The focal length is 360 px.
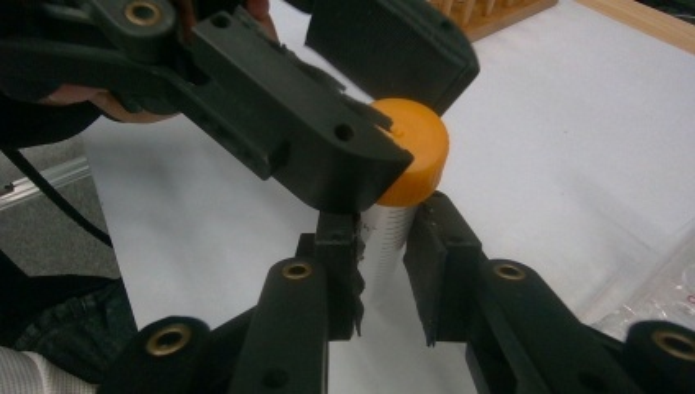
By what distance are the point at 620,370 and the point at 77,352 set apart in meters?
0.34

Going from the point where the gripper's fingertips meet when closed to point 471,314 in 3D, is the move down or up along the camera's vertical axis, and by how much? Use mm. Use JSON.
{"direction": "down", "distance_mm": 19}

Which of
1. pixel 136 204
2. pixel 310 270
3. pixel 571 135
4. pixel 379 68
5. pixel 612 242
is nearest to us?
pixel 310 270

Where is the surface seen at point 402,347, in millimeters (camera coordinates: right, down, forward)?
(30, 80, 189)

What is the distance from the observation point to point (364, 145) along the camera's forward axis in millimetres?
81

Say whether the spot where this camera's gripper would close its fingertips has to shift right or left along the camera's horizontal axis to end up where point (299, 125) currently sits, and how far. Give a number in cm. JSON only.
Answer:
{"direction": "left", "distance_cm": 2.0}

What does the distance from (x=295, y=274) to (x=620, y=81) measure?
1.200 feet

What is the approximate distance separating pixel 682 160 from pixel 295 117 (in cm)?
31.1

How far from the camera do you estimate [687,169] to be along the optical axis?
25.2 centimetres

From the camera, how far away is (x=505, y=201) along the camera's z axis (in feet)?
0.79

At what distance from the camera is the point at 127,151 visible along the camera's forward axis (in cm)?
27.8

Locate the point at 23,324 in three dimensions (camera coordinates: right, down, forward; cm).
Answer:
(-24.9, 9.8, 27.4)

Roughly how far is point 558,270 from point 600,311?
29mm

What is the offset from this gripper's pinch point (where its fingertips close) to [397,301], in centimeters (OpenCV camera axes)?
(2.0, 5.3, 9.2)

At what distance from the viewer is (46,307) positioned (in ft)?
0.96

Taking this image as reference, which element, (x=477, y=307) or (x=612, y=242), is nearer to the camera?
(x=477, y=307)

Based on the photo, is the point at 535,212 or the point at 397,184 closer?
the point at 397,184

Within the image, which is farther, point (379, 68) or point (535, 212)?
point (535, 212)

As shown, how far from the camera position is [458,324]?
0.08 m

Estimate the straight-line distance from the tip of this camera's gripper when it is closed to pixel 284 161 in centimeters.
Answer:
3.6

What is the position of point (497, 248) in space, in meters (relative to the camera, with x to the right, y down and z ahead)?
(0.094, 0.033, 0.222)

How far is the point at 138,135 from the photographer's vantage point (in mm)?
289

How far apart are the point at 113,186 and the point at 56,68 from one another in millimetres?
197

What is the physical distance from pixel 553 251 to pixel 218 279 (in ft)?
0.67

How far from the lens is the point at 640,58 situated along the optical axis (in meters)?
0.33

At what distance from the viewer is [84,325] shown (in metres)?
0.27

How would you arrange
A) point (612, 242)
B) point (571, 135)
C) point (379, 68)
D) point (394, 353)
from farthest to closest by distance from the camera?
1. point (571, 135)
2. point (612, 242)
3. point (394, 353)
4. point (379, 68)
